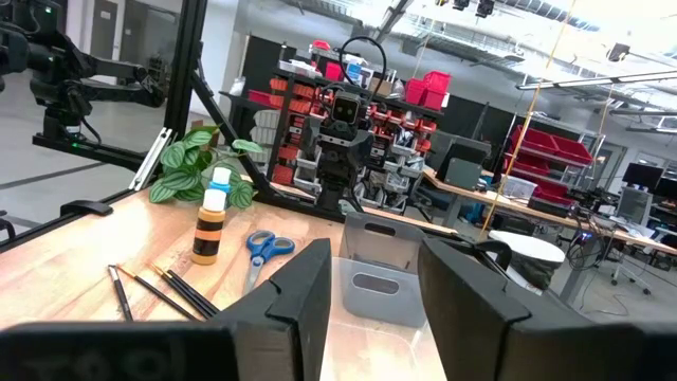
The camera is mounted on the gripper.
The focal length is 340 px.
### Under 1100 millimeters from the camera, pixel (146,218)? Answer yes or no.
Yes

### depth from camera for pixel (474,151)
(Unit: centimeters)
233.7 centimeters

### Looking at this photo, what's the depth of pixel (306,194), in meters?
0.844 meters

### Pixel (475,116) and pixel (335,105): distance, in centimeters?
500.8 centimeters

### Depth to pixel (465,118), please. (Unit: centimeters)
509.3 centimeters

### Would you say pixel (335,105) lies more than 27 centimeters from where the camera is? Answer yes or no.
Yes

